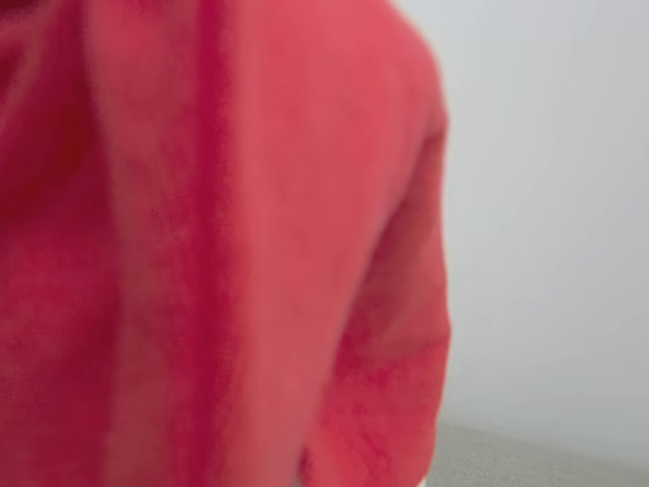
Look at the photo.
In camera coordinates, point 595,266 has a depth of 71.2 centimeters.
Point 522,309 is at a depth of 72.0 centimeters.
The real-world distance between point 595,266 and point 628,111 is approximately 15.5 centimeters.
Relative to the camera, point 475,144 sits at a depth of 65.7 centimeters.
The camera is separated from point 562,200 by 68.5 centimeters.
The depth of point 522,160 is 66.8 centimeters.
